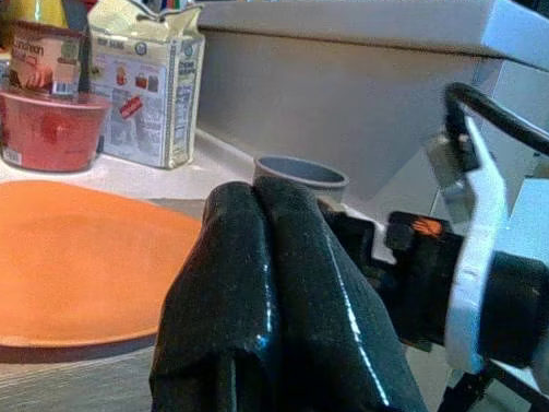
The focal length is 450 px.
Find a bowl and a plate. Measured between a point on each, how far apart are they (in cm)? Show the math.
Bowl: at (49, 132), depth ≈ 48.1 cm
Plate: at (27, 263), depth ≈ 28.0 cm
Offset across the image ≈ 11.4 cm
Depth offset = 48.1 − 28.0 = 20.1 cm
Total distance = √(offset across the image² + depth offset²) = √(11.4² + 20.1²) = 23.1 cm
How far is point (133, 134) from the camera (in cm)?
58.5
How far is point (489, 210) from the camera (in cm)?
18.4
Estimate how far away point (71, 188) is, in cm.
41.2
